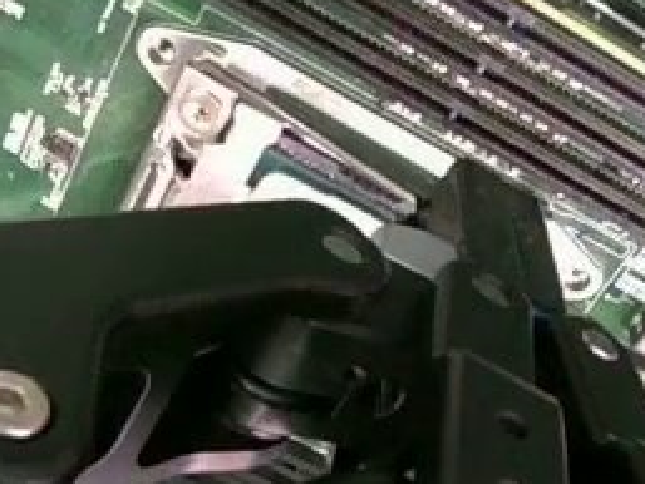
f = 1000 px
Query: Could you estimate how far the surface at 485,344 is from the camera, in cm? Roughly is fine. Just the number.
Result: 11
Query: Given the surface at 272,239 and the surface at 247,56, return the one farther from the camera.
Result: surface at 247,56
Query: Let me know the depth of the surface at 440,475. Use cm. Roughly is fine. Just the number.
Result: 8
